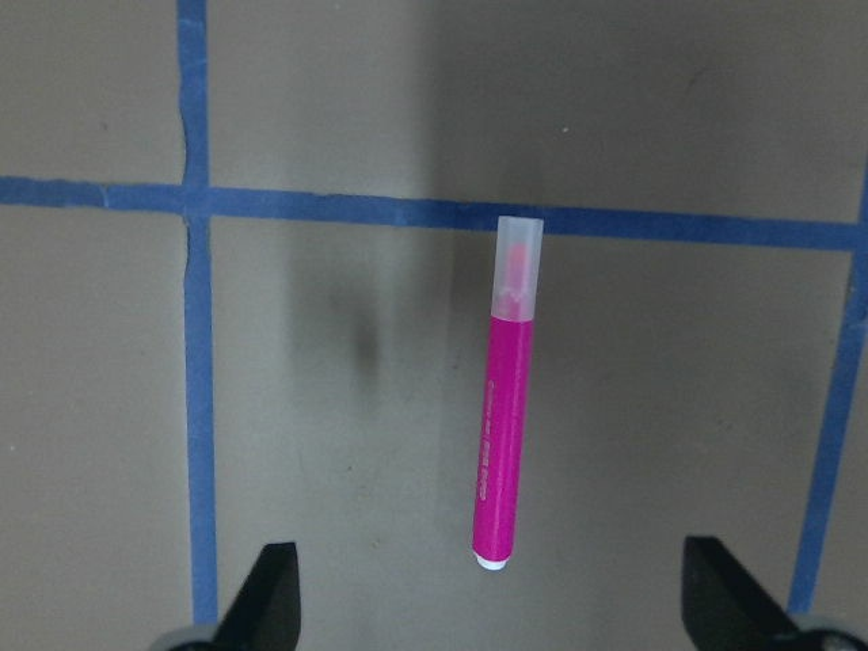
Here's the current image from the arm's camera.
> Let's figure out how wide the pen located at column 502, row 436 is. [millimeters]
14 mm
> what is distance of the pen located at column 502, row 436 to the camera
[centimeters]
21.8 cm
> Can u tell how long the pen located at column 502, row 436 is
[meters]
0.130 m
